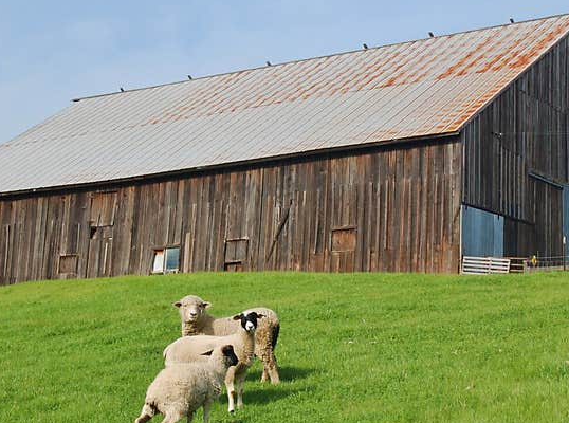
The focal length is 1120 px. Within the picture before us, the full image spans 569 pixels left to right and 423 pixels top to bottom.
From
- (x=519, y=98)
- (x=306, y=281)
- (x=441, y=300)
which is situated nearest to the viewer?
(x=441, y=300)

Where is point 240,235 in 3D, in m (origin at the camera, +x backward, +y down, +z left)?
(-40.12, 0.85, 1.57)

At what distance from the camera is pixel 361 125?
39617 millimetres

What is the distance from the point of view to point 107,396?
61.3ft

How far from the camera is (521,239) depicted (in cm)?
3957

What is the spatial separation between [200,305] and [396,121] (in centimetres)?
2008

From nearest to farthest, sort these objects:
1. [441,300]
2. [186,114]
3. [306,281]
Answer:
[441,300] → [306,281] → [186,114]

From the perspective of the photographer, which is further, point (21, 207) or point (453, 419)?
point (21, 207)

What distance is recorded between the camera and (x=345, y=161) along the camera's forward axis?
38125 millimetres

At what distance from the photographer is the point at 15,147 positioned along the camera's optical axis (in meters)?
53.6

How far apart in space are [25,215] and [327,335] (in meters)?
25.6

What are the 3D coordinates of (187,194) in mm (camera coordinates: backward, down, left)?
(-41882, -652, 3619)

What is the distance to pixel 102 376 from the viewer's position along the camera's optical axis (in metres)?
20.4

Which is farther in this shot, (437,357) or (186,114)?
(186,114)

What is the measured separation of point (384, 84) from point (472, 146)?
812 cm

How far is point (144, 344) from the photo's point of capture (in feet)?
76.9

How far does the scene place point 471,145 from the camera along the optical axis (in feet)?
120

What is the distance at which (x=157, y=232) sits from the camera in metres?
42.3

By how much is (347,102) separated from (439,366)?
25.3 m

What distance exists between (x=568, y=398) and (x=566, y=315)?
8.30 metres

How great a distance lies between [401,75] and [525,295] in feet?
61.7

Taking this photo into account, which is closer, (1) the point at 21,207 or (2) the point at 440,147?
(2) the point at 440,147

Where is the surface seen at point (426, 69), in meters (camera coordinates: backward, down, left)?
(-44.15, -5.60, -5.60)
